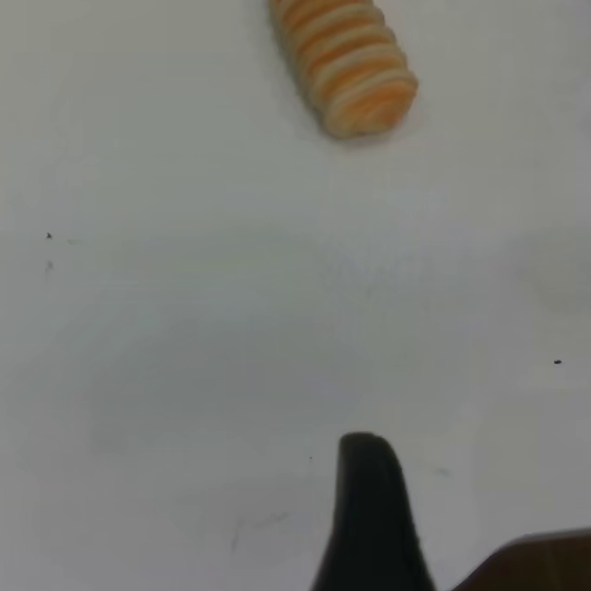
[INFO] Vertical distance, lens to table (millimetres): 422
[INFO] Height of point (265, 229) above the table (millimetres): 0
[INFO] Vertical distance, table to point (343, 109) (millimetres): 29
